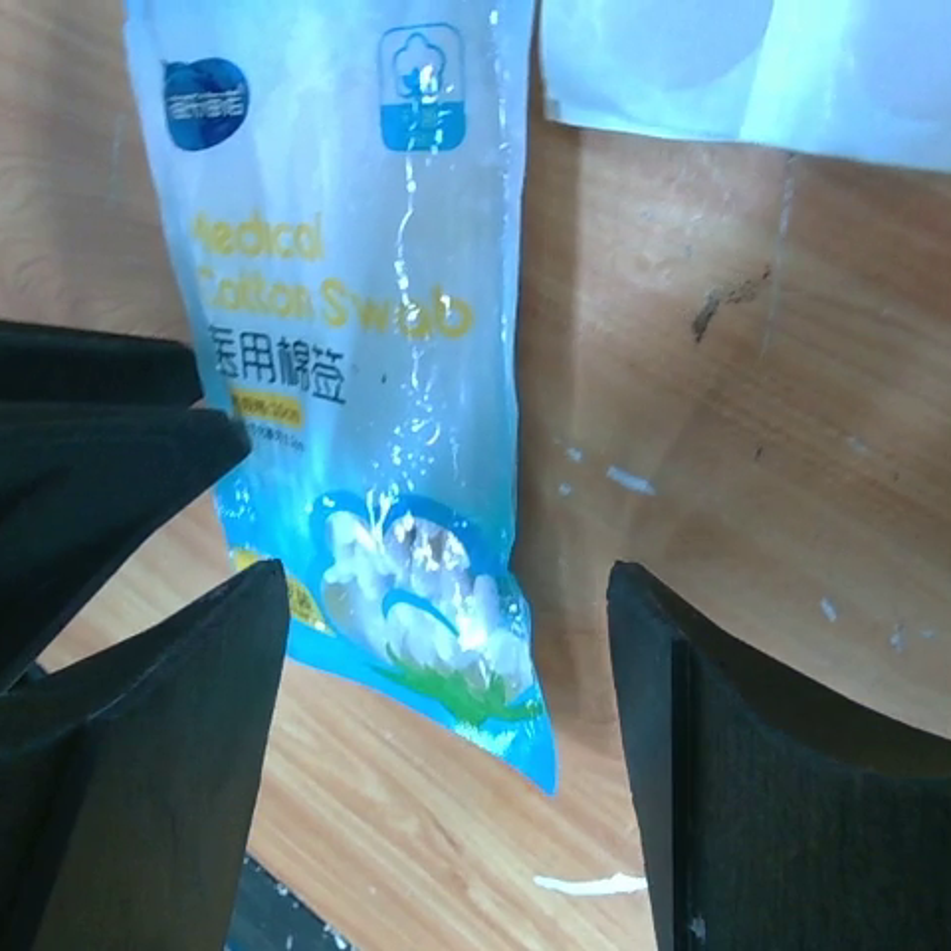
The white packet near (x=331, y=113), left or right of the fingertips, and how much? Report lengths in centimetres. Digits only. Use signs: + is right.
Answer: -1.8
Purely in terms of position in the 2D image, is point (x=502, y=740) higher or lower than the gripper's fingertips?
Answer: lower
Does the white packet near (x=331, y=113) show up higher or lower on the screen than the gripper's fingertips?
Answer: higher
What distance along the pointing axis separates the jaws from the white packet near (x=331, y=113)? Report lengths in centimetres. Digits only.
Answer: 5.1
